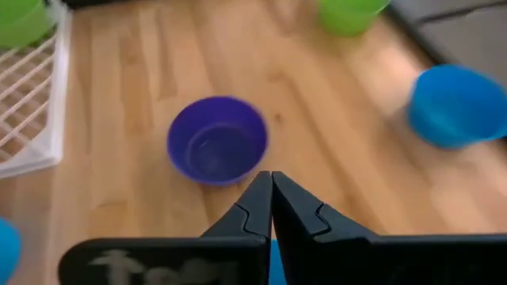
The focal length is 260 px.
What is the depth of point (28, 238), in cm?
28.7
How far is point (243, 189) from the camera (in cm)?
31.5
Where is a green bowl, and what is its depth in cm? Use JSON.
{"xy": [24, 28], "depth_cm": 41.6}
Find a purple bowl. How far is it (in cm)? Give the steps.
Position in the image: (217, 137)
Edges: (183, 174), (250, 106)
Span in the image = √((250 − 183)² + (174 − 106)²) = 95 px
Physical span ≈ 11.9 cm
Distance from the camera = focal length × physical span ÷ span in the image = 260 × 11.9 ÷ 95 = 32.6 cm
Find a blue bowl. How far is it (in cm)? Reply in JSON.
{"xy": [456, 110], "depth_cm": 36.7}
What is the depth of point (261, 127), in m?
0.326
